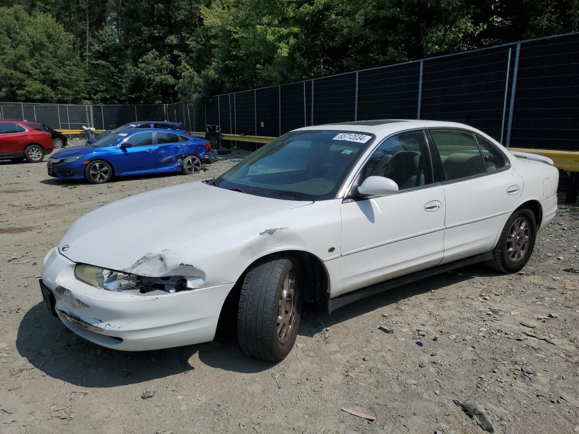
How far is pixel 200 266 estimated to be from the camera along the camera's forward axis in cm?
281

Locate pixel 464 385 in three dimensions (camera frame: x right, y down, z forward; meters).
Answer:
(1.14, 1.10, 2.97)

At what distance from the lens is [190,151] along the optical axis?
44.1 ft

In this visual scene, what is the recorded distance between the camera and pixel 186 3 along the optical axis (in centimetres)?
4028

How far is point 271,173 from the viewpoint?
4059 millimetres

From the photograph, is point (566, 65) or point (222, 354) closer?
point (222, 354)

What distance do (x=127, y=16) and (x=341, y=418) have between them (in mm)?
45987

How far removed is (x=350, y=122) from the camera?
14.8ft

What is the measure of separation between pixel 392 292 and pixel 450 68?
765 cm

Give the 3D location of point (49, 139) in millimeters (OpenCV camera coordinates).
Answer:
(-9346, -3027, 17750)

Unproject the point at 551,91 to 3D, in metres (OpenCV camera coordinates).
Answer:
(4.95, -2.38, 8.61)

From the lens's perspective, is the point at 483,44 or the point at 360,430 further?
the point at 483,44

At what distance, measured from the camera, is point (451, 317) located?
156 inches

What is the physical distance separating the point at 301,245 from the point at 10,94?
4748 cm

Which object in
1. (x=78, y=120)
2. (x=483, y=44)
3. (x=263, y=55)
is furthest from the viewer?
(x=78, y=120)

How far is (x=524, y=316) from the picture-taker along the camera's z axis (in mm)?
3957

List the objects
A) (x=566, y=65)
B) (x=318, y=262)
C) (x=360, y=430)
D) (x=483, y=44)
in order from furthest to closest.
(x=483, y=44)
(x=566, y=65)
(x=318, y=262)
(x=360, y=430)

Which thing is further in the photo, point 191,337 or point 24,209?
point 24,209

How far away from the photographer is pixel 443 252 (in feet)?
13.5

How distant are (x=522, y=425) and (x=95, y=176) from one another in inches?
449

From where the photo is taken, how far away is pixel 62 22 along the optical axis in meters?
56.9

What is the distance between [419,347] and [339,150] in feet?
5.63

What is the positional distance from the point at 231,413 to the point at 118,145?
1073cm
